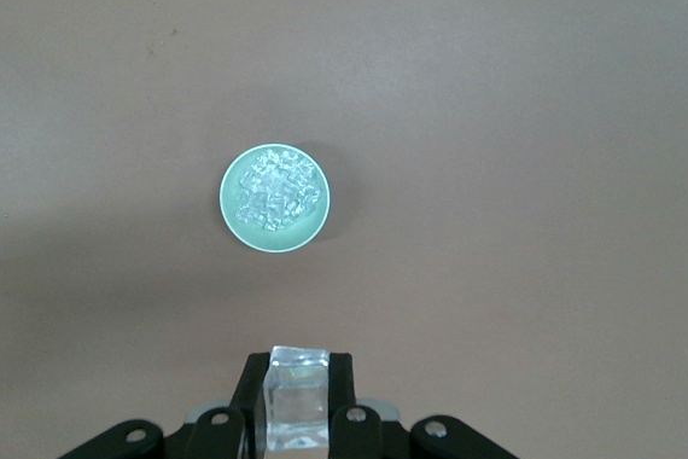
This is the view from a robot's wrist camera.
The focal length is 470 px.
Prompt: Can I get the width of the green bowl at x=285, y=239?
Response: 13.4 centimeters.

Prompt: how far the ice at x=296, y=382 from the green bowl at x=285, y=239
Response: 44.7 centimeters.

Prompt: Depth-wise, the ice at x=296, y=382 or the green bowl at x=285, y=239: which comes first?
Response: The ice.

